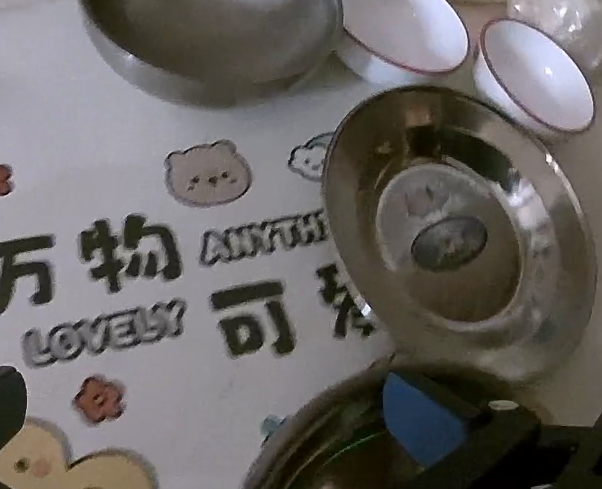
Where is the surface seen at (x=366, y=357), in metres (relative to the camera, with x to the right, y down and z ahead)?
(0.030, 0.050, 0.244)

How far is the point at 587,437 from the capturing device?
0.09 meters

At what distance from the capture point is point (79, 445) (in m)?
0.19

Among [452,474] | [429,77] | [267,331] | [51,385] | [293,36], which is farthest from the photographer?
[429,77]

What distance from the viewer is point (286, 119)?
0.28m

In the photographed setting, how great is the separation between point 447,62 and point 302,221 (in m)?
0.13

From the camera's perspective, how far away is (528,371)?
9.64 inches

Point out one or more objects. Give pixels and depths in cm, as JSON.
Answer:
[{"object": "deep steel bowl", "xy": [210, 4], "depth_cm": 26.2}]

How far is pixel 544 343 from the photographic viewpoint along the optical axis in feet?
0.84

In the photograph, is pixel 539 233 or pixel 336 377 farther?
pixel 539 233

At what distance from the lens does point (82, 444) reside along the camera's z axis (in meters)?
0.19

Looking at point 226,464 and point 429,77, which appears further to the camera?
point 429,77

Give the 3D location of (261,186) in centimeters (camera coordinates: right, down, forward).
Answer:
(-1.9, -2.8, 26.3)

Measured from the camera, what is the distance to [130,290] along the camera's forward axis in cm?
22.4

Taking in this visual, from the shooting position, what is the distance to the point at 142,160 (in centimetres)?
25.0

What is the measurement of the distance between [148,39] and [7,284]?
12.9cm

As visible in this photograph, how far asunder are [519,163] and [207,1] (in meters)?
0.19

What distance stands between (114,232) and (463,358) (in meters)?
0.17
